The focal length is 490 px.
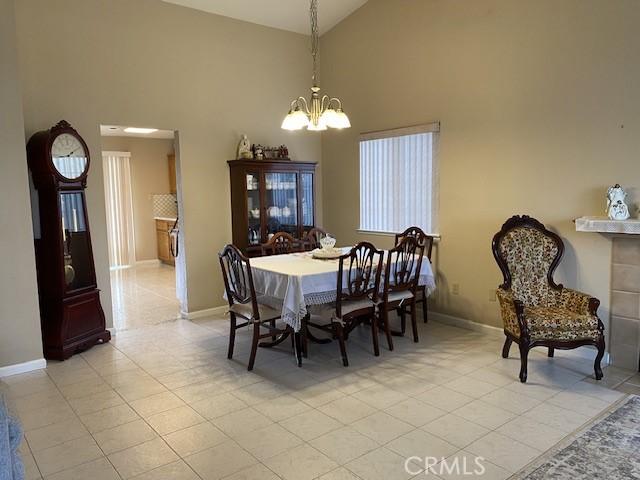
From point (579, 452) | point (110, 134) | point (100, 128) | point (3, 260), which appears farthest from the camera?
point (110, 134)

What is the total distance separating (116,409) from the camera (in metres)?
3.21

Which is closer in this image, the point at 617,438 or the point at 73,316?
the point at 617,438

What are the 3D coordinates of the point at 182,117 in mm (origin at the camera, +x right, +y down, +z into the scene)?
(-1461, -1301, 5160)

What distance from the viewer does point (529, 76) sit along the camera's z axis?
13.7 feet

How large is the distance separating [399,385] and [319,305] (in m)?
0.88

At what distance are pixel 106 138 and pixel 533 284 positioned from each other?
7473 mm

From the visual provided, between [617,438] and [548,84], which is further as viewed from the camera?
[548,84]

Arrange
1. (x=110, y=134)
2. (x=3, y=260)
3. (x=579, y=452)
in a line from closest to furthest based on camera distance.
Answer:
(x=579, y=452) < (x=3, y=260) < (x=110, y=134)

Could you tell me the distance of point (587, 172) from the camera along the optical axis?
3.88 metres

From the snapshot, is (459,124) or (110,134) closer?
(459,124)

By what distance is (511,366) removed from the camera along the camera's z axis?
3.82 metres

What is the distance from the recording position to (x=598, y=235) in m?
3.85

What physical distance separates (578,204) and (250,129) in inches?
140

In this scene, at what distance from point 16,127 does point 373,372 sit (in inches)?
131

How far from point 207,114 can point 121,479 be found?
12.8 feet

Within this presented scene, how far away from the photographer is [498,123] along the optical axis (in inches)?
175

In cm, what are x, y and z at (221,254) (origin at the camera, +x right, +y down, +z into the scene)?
(-81, 12, 398)

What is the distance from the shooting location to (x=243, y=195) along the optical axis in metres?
5.45

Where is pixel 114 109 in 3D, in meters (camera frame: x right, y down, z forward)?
(-1.99, -1.26, 4.71)

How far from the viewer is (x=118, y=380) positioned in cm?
370

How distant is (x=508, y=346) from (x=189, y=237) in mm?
3394

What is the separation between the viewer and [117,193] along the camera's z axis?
28.8 feet
